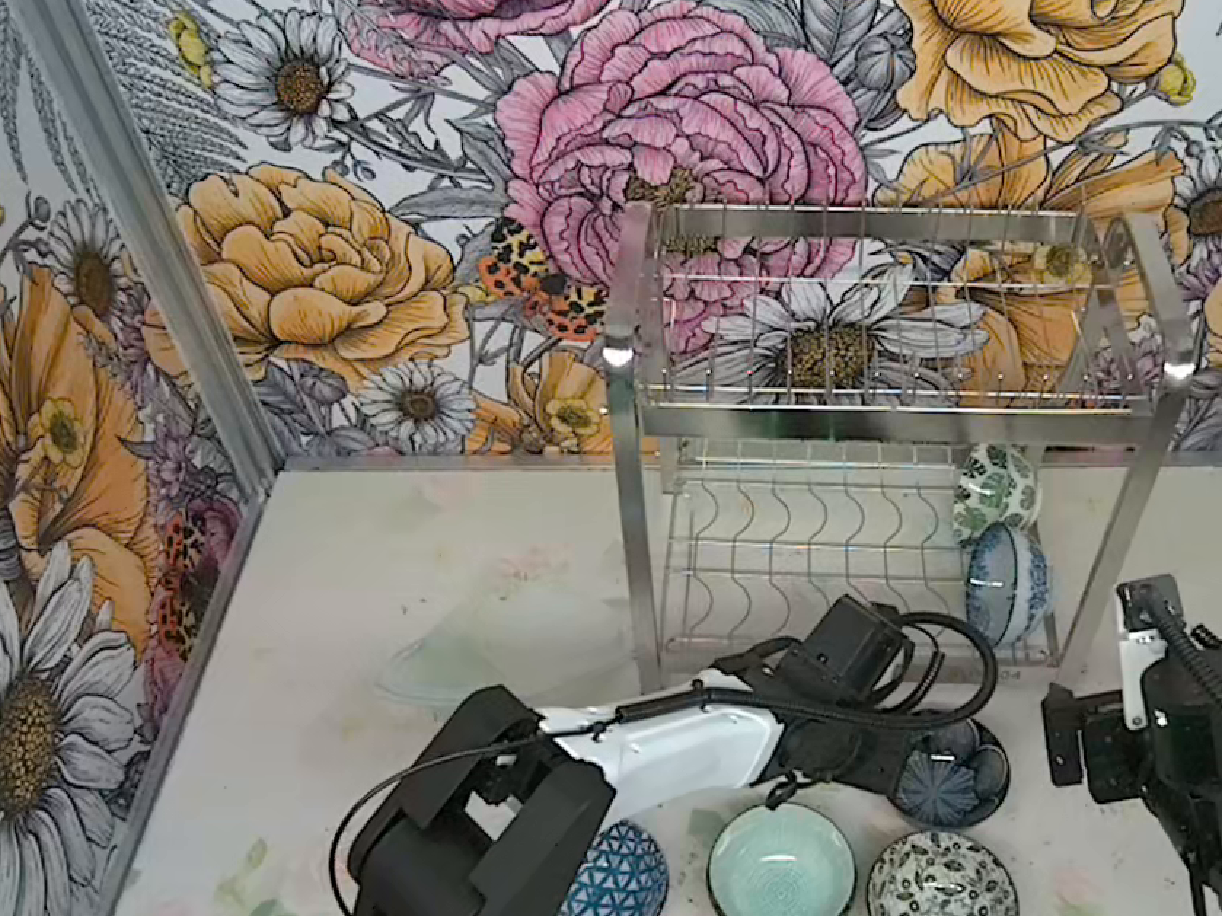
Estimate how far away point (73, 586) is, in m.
0.92
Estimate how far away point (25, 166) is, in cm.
85.2
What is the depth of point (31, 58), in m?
0.86
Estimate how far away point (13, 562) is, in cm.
84.6
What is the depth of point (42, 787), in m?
0.88
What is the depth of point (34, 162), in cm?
87.1
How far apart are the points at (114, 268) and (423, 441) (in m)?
0.35
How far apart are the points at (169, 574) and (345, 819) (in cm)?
67.9
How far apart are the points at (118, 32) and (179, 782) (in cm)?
62.6
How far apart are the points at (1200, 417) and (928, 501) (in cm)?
35.1
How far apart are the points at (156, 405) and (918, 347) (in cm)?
74.7
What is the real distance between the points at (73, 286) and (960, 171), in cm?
76.9
